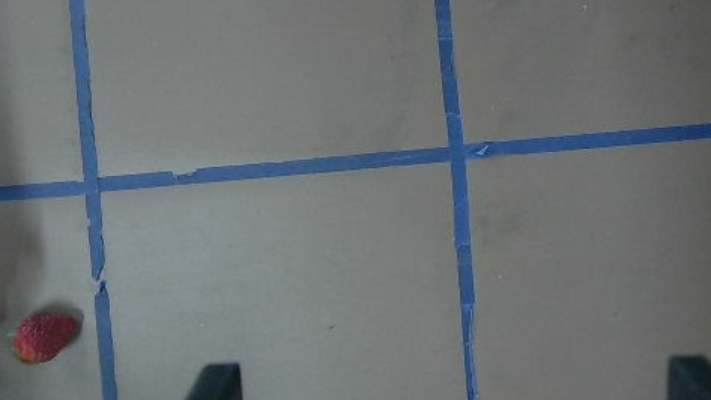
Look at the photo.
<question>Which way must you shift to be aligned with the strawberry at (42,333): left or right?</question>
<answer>Left.</answer>
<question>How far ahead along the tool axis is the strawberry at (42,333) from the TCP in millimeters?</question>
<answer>About 268mm.</answer>
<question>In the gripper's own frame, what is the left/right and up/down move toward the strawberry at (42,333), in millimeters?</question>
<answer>Left: 239mm; down: 103mm.</answer>
